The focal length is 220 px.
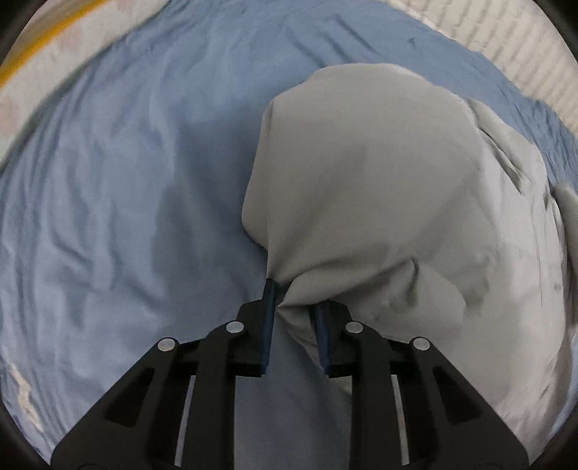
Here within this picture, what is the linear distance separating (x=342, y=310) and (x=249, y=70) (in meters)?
0.234

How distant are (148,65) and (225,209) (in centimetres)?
25.4

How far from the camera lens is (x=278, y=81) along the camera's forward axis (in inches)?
7.23

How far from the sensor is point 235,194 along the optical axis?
13.7cm

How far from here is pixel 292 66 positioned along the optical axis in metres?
0.201

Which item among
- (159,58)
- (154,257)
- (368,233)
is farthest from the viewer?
(159,58)

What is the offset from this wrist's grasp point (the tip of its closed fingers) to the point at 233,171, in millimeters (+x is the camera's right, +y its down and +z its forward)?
(-37, -74, 11)

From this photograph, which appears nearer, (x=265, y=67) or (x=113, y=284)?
(x=113, y=284)

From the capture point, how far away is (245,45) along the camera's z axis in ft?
0.714

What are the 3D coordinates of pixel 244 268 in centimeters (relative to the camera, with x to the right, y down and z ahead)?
(-2.6, 2.3, 12.6)

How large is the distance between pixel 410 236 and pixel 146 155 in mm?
182

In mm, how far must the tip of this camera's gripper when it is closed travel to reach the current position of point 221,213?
61

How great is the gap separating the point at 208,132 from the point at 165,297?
120mm

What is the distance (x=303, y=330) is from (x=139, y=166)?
0.522 feet

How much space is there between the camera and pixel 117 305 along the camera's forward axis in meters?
0.109

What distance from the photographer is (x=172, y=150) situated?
14.3cm

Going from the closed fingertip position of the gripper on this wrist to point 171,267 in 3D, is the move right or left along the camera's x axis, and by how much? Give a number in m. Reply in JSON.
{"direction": "left", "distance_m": 0.072}

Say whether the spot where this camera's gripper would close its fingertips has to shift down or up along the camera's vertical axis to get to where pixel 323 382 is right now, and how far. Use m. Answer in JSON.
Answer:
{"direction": "down", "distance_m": 0.055}

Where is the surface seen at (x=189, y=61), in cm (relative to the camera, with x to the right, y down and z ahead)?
(-11.9, -20.1, 19.0)

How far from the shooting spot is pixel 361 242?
0.085 m

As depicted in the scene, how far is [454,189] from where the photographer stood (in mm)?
80

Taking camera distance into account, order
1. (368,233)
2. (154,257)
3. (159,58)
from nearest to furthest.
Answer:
(368,233) < (154,257) < (159,58)

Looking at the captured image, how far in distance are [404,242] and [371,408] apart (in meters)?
0.064

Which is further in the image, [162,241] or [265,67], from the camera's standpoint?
[265,67]

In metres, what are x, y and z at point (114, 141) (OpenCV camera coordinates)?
(-0.157, -0.079, 0.143)

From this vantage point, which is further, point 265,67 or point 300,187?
point 265,67

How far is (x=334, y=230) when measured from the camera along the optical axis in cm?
8.9
